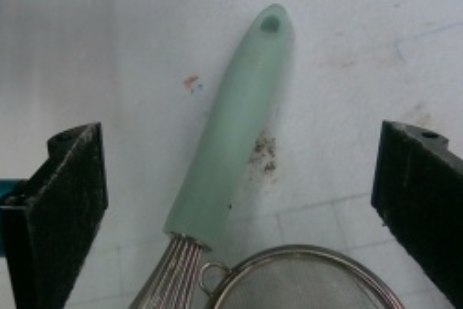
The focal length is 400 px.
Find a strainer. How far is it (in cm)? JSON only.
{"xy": [300, 302], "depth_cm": 15.4}
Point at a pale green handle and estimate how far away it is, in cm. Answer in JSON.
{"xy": [197, 219], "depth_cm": 14.7}
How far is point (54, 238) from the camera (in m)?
0.072
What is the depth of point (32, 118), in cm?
22.2
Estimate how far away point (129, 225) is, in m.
0.182
